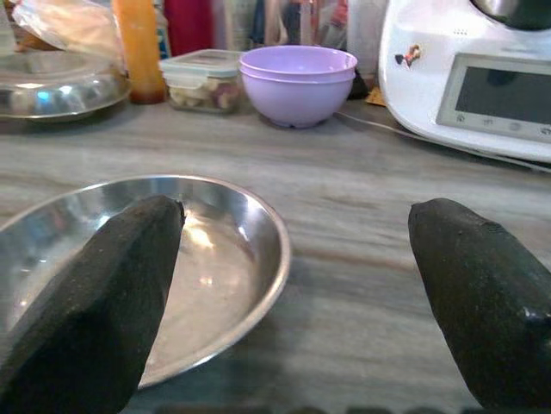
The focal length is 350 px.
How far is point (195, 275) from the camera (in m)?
0.197
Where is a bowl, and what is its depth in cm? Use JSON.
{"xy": [297, 85], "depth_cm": 37.5}
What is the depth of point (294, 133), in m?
0.414
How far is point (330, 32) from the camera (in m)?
0.558
